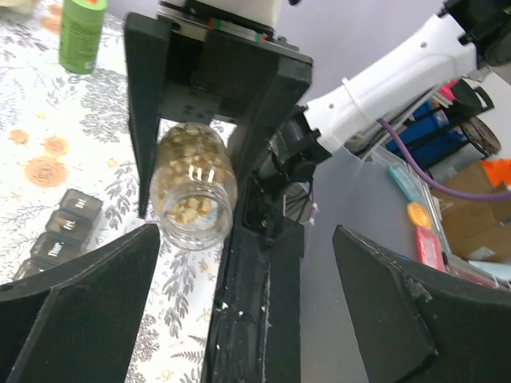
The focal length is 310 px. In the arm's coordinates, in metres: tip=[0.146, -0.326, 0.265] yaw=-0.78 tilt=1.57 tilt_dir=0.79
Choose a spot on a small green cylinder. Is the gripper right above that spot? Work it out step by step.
Small green cylinder: pixel (82, 15)
Spot straight below the gripper: (128, 346)
Offset right in the picture ≈ -0.171 m
Offset up in the picture ≈ 0.345 m
Picture right, in the arm's axes = (cos(yaw), sin(yaw)) = (cos(-0.78), sin(-0.78)) = (0.711, -0.703)
Picture up, in the arm's axes = (-sin(yaw), cos(yaw)) = (0.703, 0.711)
Move = offset right × picture right + offset up × picture up = -0.171 × (0.711, -0.703) + 0.345 × (0.703, 0.711) = (0.121, 0.366) m
Target = tip + move = (0.146, -0.326) + (0.121, 0.366) = (0.267, 0.040) m
Length of the move = √(0.121² + 0.366²) = 0.385 m
Lined up (within 0.02 m)? 0.385 ≥ 0.02, so no
